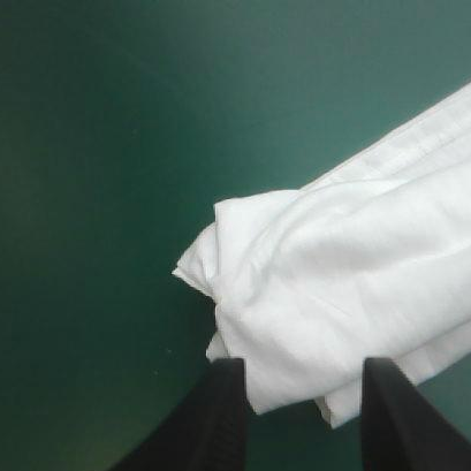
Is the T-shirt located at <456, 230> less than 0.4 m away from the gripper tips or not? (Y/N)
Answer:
Y
